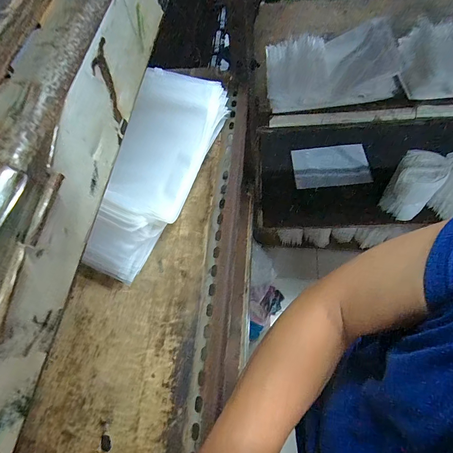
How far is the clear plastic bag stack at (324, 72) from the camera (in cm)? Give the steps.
Endpoints: (266, 82), (399, 55)
Actual size: about 30.2 cm
Size in pixels = sqrt((399 - 266)^2 + (82 - 55)^2) = 136 px
Focal length: about 310 px
Depth = focal length * actual size / size in pixels = 310 * 30.2 / 136 = 68.8 cm
